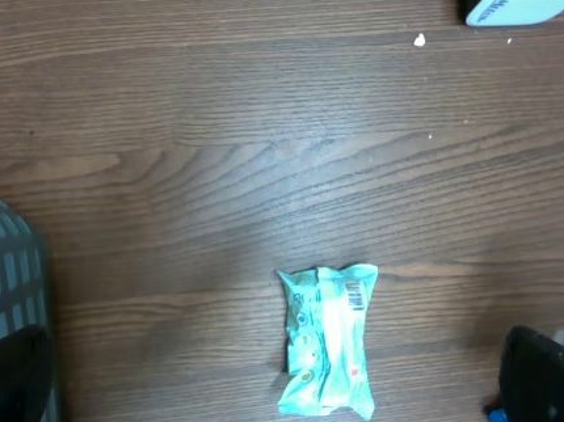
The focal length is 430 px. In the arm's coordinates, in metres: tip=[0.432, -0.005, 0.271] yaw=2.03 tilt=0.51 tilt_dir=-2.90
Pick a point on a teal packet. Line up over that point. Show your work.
Teal packet: at (328, 294)
Going straight down, the gripper lands at: (232, 249)
Gap right in the picture ≈ 0.079 m
Gap up in the picture ≈ -0.035 m
Picture right, in the arm's axes = (cos(yaw), sin(yaw)) = (cos(2.03), sin(2.03)) = (-0.443, 0.896)
Picture up, in the arm's axes = (-sin(yaw), cos(yaw)) = (-0.896, -0.443)
Move = gap right * picture right + gap up * picture up = 0.079 * (-0.443, 0.896) + (-0.035) * (-0.896, -0.443) = (-0.004, 0.086) m
Goal = tip + move = (0.432, -0.005) + (-0.004, 0.086) = (0.428, 0.081) m
Distance to move = sqrt((-0.004)^2 + 0.086^2) = 0.086 m
Lined up already (within 0.02 m)? 0.086 >= 0.02, so no
